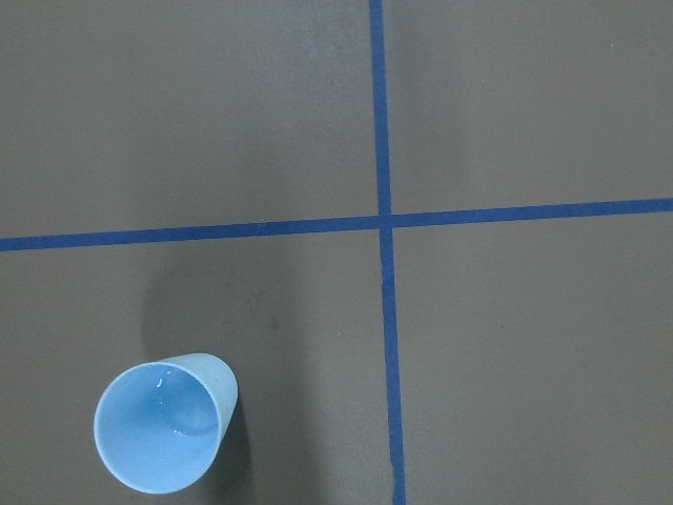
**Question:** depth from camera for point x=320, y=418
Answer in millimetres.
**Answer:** Maybe 354 millimetres.

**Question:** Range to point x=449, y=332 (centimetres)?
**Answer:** Maybe 35.1 centimetres.

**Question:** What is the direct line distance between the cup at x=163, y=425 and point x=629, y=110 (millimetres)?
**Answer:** I get 401 millimetres.

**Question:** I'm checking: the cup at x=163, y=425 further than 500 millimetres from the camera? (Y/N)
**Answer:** N

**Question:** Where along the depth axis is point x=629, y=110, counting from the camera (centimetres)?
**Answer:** I'd estimate 34.6 centimetres.

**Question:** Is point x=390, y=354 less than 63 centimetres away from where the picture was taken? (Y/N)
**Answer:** Y

